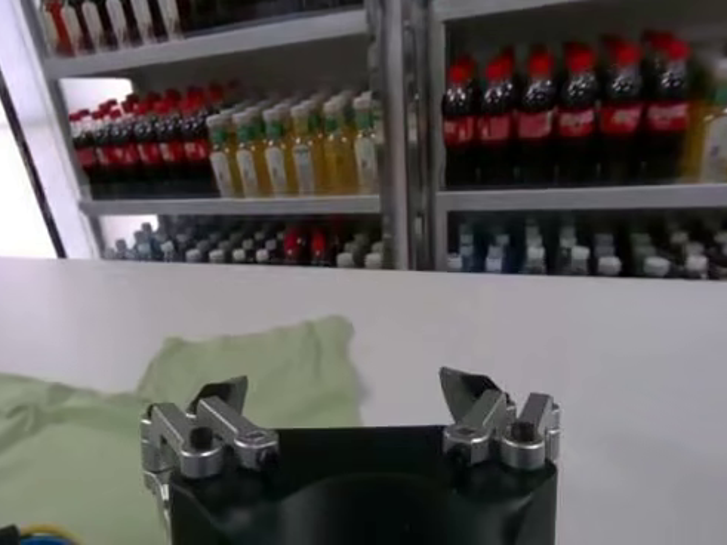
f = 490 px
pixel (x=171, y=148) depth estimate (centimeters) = 116
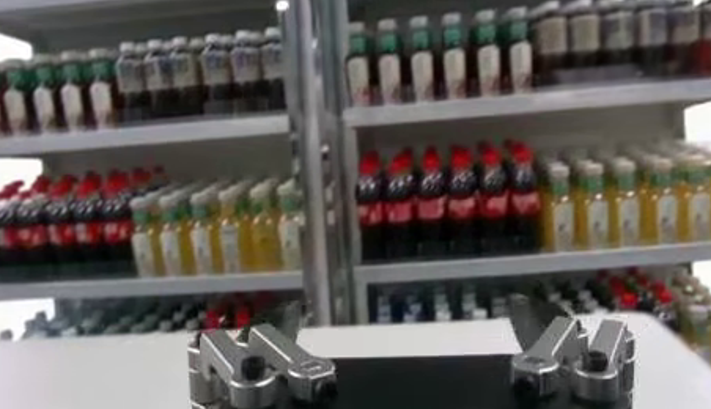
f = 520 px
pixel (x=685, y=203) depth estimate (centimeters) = 106
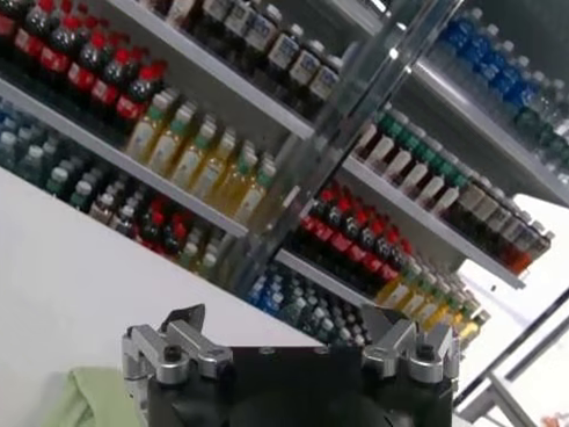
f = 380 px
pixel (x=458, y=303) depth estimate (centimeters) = 139
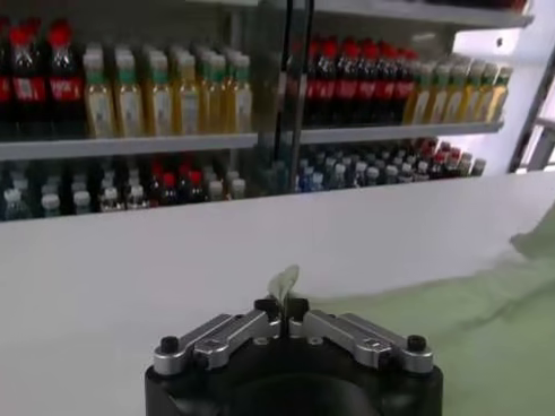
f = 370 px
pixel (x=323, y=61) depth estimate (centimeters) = 106
